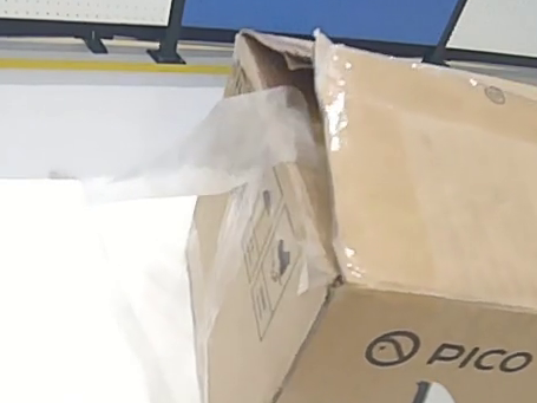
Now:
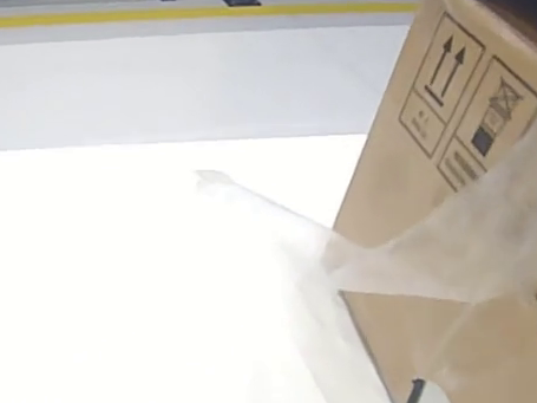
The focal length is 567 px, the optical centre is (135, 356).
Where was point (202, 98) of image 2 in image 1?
[127, 146]
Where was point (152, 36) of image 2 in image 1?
[83, 85]
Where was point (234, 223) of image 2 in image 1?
[118, 251]
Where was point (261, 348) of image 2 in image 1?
[130, 349]
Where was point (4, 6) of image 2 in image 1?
out of view
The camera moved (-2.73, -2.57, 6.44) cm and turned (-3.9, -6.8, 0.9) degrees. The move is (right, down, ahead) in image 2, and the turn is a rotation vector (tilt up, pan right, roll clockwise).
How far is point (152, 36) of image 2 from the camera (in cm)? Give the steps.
Same point in image 1: (83, 85)
Lens distortion: too large to triangulate
Depth by eye ≈ 193.2 cm
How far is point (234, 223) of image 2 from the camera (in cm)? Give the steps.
Same point in image 1: (118, 251)
Lens distortion: small
Without the rotation = (118, 251) rotated by (3.9, 6.8, -0.9) degrees = (184, 210)
Disparity in x = 184 - 234 = -50 px
Pixels from centre = 184 - 135 = 49 px
Depth = (focal length · move right - pixels from centre · move ahead) / disparity = (567 · (-2.73) - 49 · 6.44) / (-50) = (-1547.91 - 315.56) / (-50) = -1863.47 / (-50) = 37.3 cm
